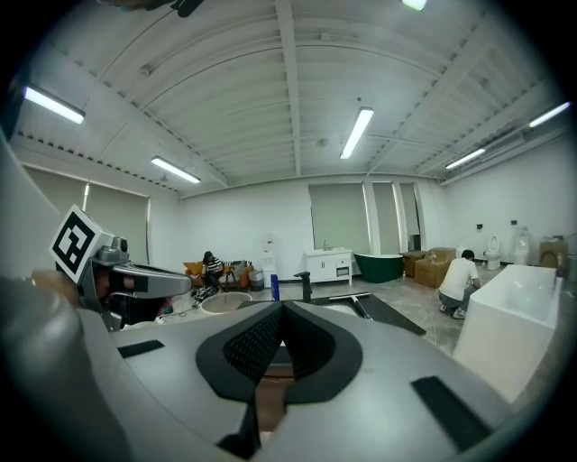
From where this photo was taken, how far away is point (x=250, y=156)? Estimated at 2.47 m.
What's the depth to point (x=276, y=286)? Looks like 0.71 m.
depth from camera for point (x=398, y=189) 3.09 m or so.
